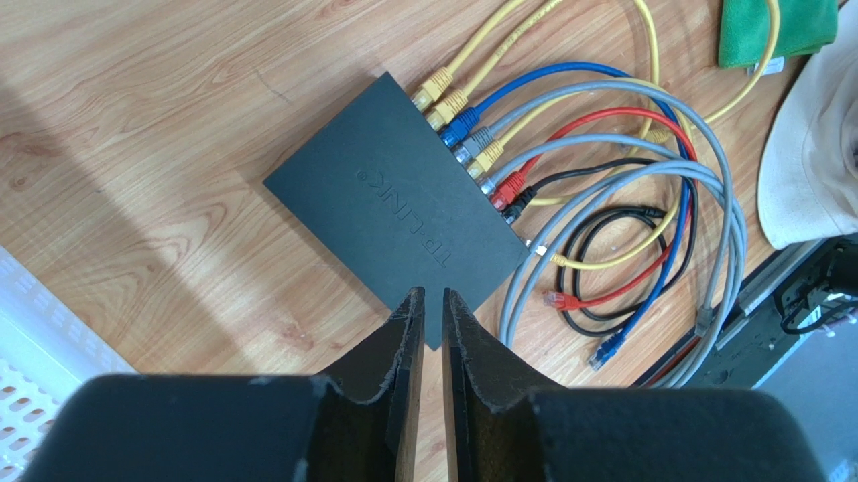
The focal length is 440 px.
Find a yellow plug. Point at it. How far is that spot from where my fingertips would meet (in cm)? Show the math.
Where the fingertips would meet: at (432, 300), depth ≈ 14.9 cm
Yellow plug: at (448, 108), depth ≈ 28.6 cm
Ahead = object depth - fingertip depth = 28.6 - 14.9 = 13.7 cm
Right of the fingertips ≈ 0.9 cm
Down from the fingertips ≈ -10.9 cm
Straight-line distance = sqrt(ahead^2 + right^2 + down^2) = sqrt(13.7^2 + 0.9^2 + (-10.9)^2) = 17.5 cm
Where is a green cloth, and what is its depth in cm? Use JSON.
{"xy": [740, 41], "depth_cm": 37.1}
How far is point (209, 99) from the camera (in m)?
0.249
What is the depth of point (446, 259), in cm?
30.2
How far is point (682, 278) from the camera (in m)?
0.451
